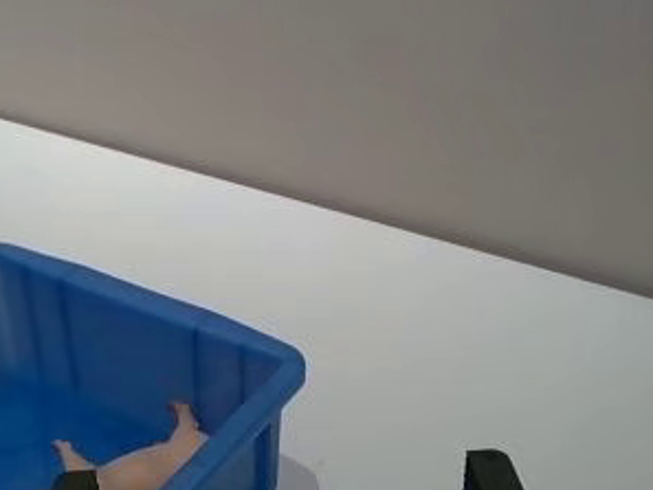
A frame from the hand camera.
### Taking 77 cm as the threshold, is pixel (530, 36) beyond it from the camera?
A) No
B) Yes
A

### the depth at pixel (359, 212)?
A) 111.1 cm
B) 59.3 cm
B

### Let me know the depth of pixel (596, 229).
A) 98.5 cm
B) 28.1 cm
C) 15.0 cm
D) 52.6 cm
D

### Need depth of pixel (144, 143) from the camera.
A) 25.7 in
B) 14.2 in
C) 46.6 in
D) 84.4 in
A

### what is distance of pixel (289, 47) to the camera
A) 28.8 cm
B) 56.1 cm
B

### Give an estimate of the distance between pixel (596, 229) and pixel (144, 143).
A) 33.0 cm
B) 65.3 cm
A

